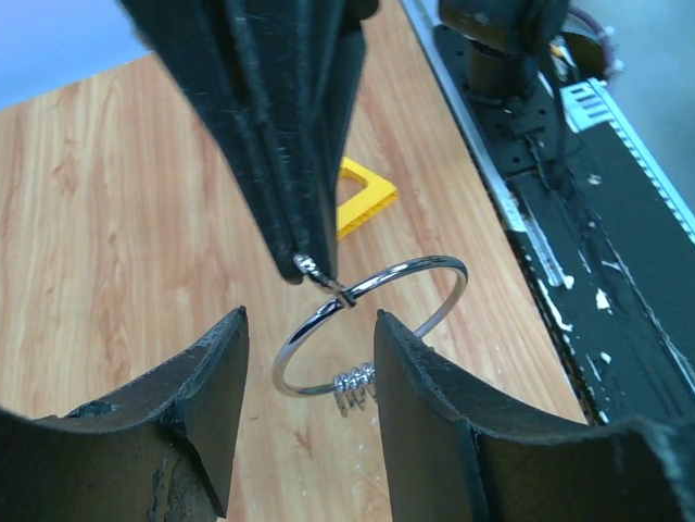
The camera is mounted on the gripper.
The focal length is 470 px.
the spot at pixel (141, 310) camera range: 17.2 inches
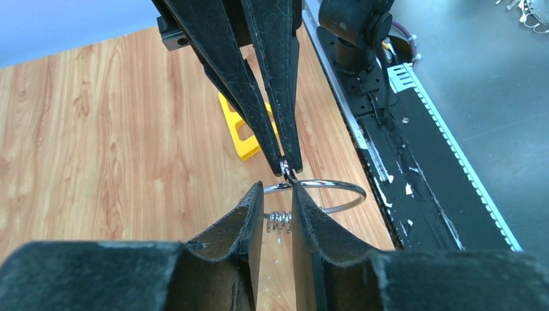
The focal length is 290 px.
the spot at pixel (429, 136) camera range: 16.1 inches
